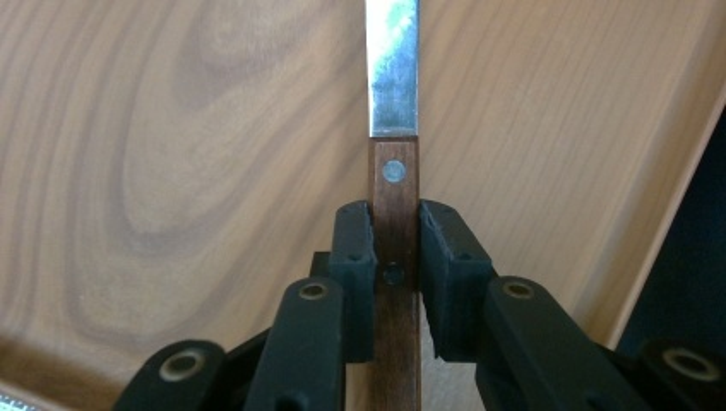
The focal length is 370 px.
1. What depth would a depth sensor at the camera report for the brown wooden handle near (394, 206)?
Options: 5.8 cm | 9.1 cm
9.1 cm
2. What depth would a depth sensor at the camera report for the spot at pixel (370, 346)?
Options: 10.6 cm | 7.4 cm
7.4 cm
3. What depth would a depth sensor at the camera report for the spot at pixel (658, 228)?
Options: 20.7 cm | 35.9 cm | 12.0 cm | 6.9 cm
12.0 cm
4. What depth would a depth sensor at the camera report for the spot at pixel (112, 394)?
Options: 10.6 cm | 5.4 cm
10.6 cm
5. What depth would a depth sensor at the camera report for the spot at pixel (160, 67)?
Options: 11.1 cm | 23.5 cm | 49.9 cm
11.1 cm
